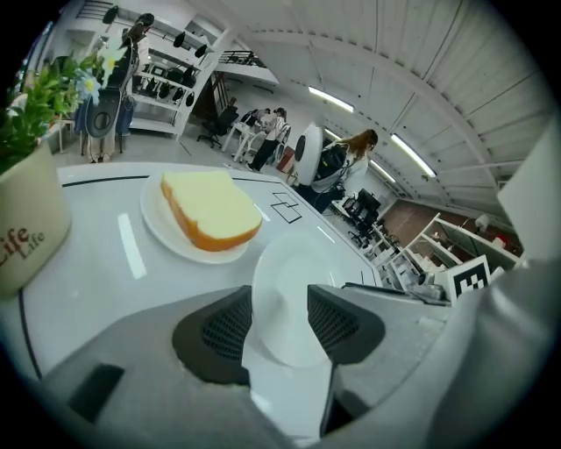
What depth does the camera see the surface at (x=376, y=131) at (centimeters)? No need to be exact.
266

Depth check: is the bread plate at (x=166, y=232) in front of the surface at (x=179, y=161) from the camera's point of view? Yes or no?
Yes

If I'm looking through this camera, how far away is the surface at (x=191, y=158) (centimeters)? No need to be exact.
194

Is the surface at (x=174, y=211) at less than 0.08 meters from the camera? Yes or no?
No

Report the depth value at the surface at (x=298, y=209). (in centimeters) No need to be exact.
42

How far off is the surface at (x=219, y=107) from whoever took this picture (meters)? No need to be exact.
4.36

